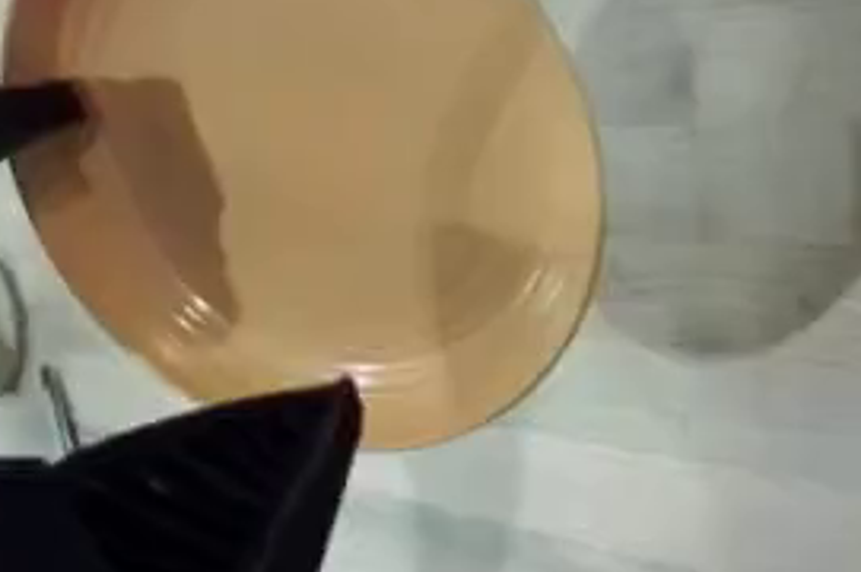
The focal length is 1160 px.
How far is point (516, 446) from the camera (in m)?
0.542
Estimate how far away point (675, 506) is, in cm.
49.0
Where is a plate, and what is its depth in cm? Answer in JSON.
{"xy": [316, 198], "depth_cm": 33.2}
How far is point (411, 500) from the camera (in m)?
0.588
